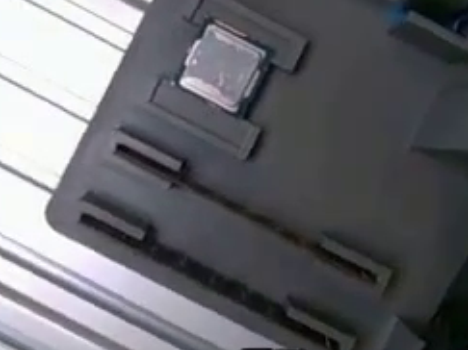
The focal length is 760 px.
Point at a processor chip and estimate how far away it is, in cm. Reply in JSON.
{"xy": [224, 66], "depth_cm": 35.2}
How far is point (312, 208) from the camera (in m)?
0.367
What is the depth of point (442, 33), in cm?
32.7
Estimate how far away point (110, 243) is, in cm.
34.8
